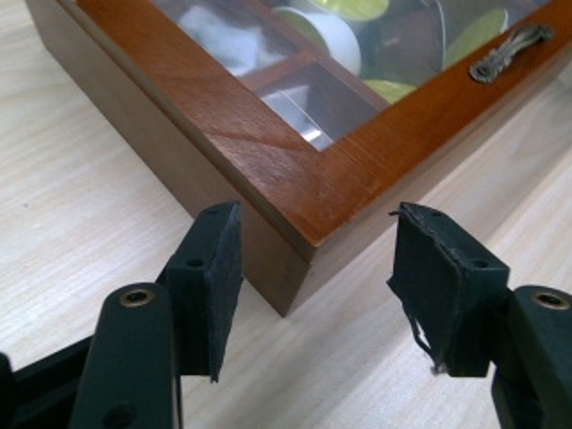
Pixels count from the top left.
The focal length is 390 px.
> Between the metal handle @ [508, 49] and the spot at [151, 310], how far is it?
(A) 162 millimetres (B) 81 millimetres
(A)
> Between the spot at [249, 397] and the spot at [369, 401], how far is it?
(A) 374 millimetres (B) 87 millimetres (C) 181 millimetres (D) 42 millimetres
(D)
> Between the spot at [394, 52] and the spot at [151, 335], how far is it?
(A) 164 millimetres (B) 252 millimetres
(A)
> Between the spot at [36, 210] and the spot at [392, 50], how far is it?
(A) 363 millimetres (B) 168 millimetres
(B)
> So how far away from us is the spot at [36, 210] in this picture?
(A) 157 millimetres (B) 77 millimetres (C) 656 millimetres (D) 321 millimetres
(A)
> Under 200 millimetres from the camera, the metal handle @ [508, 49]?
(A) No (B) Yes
(B)
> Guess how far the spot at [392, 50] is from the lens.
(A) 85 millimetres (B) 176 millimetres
(B)
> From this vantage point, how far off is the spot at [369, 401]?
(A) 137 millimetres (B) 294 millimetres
(A)
